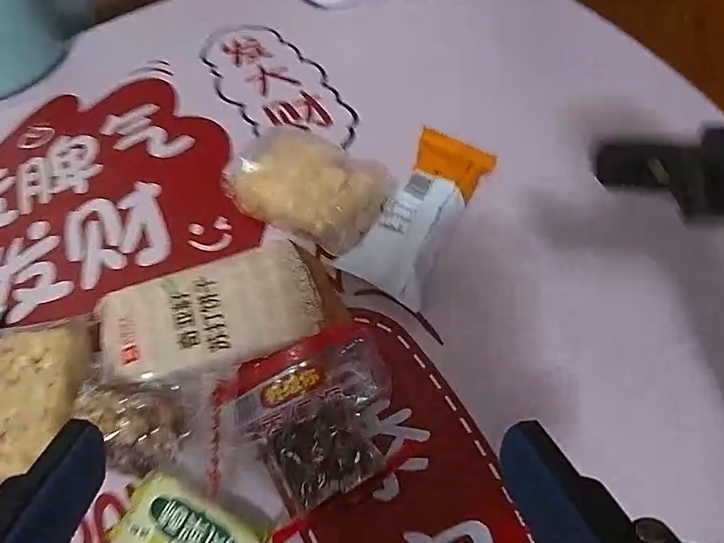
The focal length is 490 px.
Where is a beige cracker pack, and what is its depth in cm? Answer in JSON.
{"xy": [214, 327], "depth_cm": 24.5}
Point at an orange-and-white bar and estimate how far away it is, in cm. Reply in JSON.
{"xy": [420, 211], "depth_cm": 26.5}
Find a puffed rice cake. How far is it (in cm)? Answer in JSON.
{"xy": [308, 183], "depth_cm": 26.6}
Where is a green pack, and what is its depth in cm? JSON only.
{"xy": [194, 538], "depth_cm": 18.5}
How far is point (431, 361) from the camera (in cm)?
23.9
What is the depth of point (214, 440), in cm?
22.7
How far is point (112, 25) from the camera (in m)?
0.489
